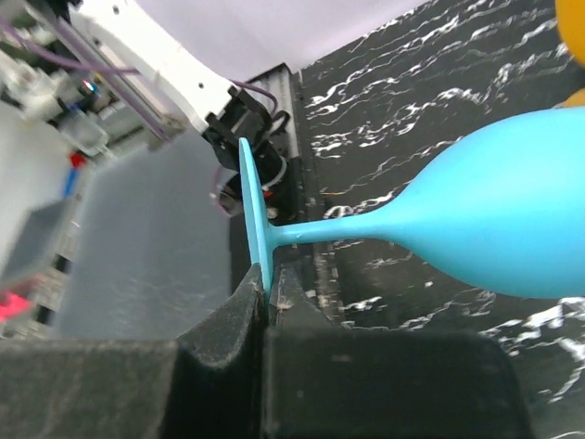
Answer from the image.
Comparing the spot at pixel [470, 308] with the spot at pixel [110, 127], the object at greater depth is the spot at pixel [110, 127].
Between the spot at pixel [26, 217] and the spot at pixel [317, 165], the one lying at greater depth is the spot at pixel [26, 217].
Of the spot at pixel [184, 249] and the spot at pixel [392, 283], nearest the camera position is the spot at pixel [392, 283].
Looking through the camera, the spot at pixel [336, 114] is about 63.8 cm away.
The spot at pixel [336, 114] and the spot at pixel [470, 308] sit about 37.5 cm from each other.
